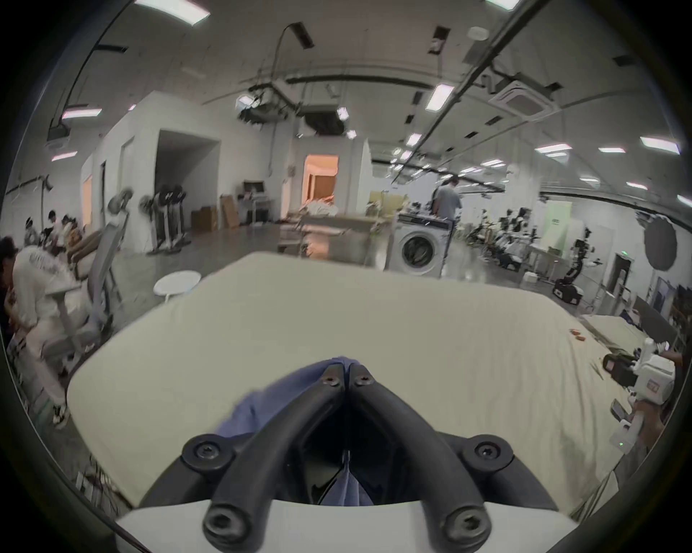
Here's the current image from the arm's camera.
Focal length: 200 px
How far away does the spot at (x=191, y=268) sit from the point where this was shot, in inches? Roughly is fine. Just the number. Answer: 87
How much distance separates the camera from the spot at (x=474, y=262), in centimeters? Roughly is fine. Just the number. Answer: 422
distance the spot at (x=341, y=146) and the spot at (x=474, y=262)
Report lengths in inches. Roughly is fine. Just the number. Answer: 214
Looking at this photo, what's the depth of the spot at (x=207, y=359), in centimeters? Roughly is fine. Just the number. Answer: 38
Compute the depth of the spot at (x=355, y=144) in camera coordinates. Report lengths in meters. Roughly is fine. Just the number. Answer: 5.91
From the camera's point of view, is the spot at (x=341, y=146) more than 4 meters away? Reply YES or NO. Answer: YES
